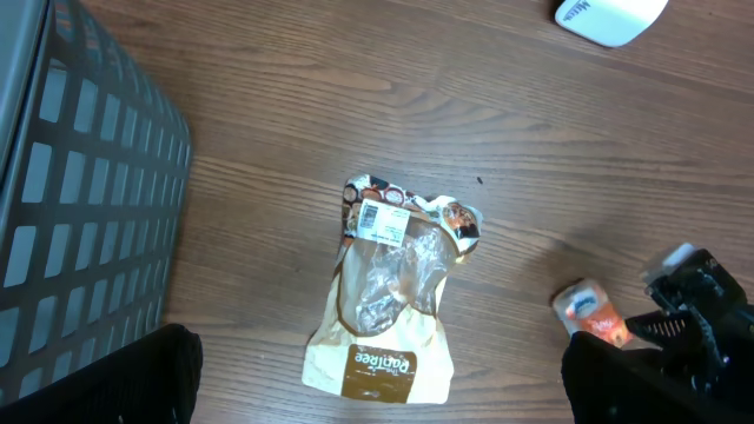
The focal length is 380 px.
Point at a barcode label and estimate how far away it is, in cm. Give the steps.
Pixel: (379, 220)
Endpoints: (358, 217), (405, 229)
Span in the image = sqrt((405 - 358)^2 + (229 - 217)^2) = 49 px
Actual span ≈ 4.8 cm
Depth = focal length * actual span / span in the image = 380 * 4.8 / 49 = 37.2 cm
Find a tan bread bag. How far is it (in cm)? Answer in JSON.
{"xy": [389, 293], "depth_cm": 37.3}
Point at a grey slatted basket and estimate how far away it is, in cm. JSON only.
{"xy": [71, 201], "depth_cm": 19.3}
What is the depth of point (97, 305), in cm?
23.9
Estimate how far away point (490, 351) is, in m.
0.418
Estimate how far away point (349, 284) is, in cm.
38.1
